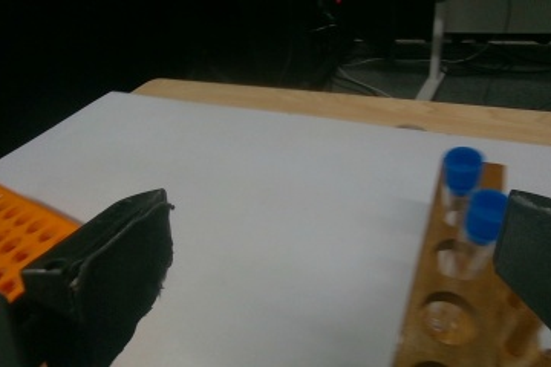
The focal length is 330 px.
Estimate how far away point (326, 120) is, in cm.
42.4
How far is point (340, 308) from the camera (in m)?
0.24
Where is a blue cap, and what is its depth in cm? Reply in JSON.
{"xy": [464, 158], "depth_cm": 14.6}
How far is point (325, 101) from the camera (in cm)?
49.7
